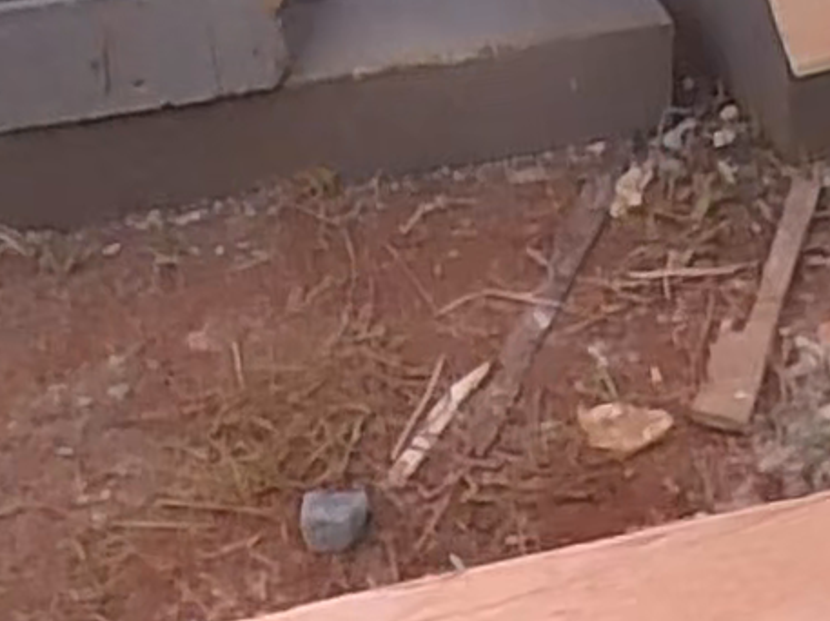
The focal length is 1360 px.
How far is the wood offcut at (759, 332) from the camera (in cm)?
92.2
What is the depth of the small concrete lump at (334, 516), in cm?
80.0
